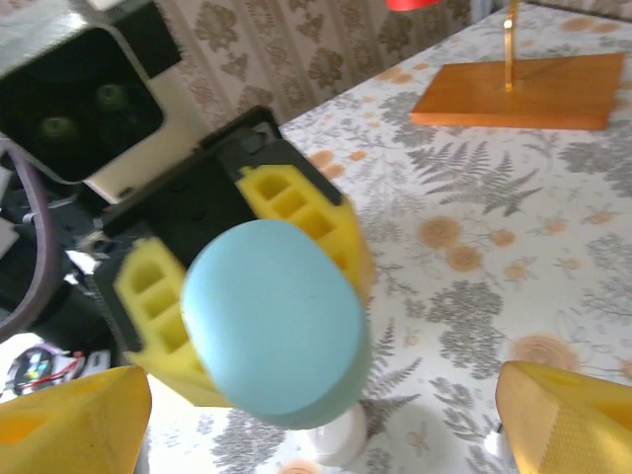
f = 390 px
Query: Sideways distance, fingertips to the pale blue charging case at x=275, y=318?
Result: Left: 1.1 cm.
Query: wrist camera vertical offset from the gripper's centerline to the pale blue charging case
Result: Up: 1.6 cm.
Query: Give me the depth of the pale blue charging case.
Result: 9.1 cm.
